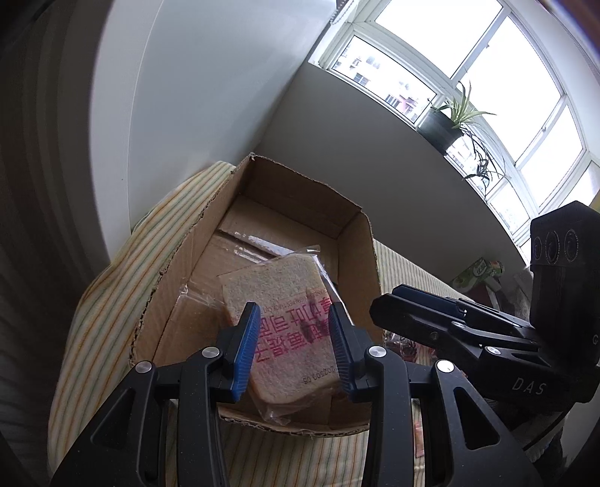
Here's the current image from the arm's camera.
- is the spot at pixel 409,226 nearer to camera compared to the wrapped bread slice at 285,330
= No
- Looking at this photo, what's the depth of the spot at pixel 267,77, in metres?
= 0.33
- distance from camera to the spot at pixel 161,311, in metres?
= 0.13
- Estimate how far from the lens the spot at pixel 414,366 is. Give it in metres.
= 0.07
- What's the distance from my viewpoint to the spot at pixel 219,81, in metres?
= 0.19
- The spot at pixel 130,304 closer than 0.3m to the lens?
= Yes
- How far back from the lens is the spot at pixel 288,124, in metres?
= 0.65
